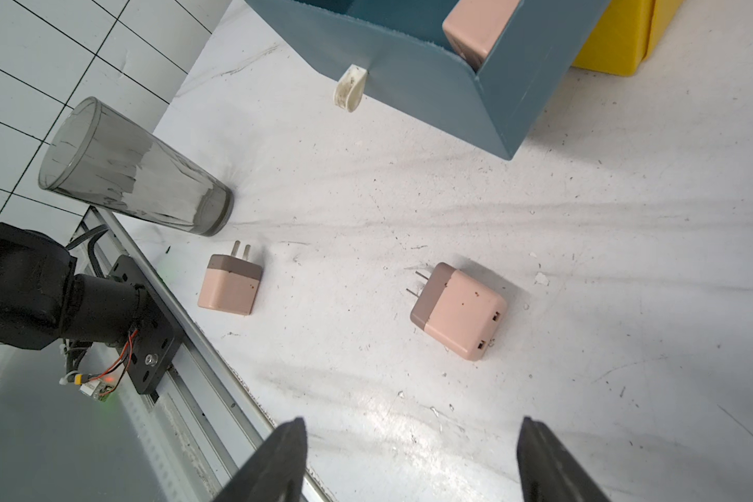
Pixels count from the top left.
State whether the yellow block at (x=627, y=25) appears left or right of the gripper.
=> right
In gripper-forward terms, how far away is the yellow block at (x=627, y=25) from the tips? Report lengths in centimeters.
=> 16.6
Homework: given the wrist camera view, must the robot's hand move up or down to point directly at the yellow block at (x=627, y=25)?
=> up
